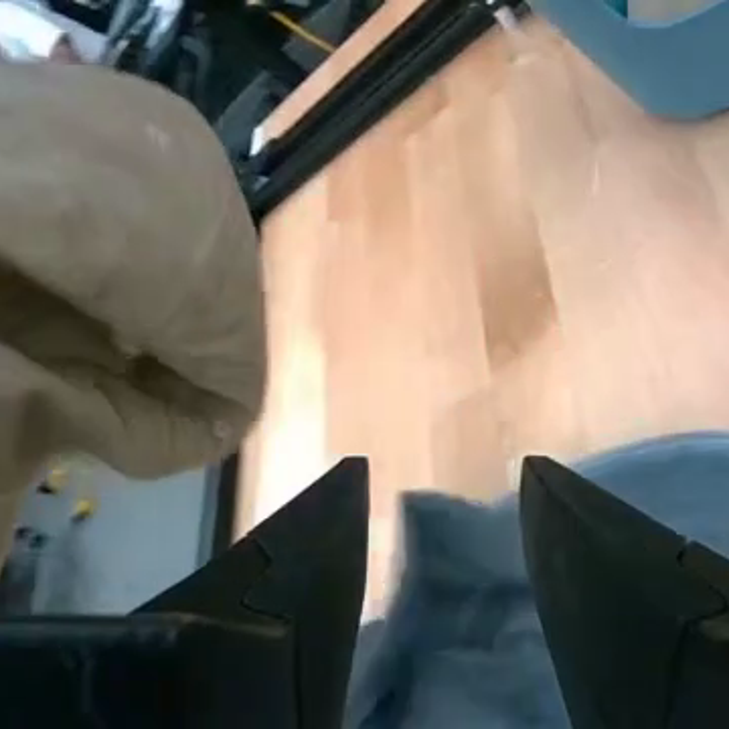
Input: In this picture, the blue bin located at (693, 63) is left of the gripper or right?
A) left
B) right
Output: B)
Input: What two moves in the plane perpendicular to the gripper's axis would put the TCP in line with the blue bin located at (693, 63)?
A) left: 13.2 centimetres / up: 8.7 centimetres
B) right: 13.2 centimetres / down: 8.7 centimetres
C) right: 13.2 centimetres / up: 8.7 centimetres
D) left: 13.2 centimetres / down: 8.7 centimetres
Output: C)
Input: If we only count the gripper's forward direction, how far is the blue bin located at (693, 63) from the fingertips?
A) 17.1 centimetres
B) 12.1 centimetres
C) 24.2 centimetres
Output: C)
